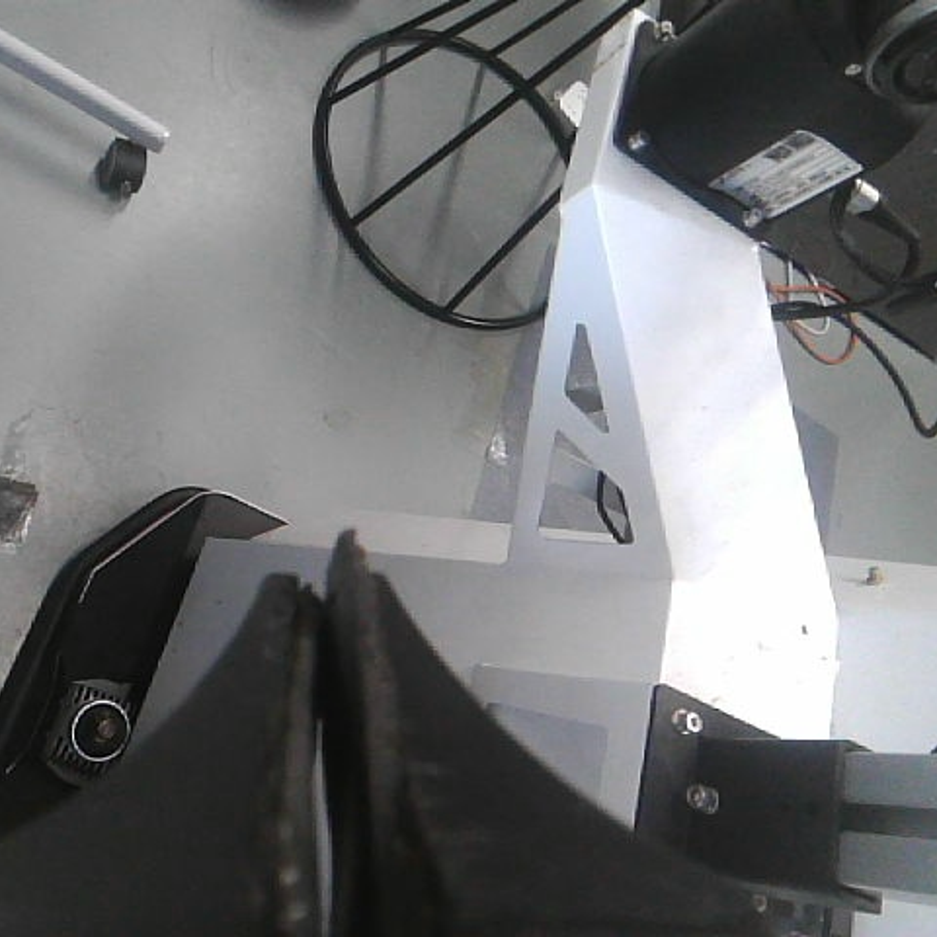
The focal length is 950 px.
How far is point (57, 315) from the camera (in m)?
0.992
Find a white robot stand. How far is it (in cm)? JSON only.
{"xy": [662, 391], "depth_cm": 44.2}
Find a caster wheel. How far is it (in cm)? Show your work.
Location: (118, 168)
Endpoints: (109, 195), (134, 144)
Size in pixels = sqrt((134 - 109)^2 + (195 - 144)^2) = 57 px
Real size: about 6.1 cm
Depth = focal length * real size / size in pixels = 950 * 6.1 / 57 = 101.7 cm
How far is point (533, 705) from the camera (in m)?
0.420
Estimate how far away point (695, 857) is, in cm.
32.9
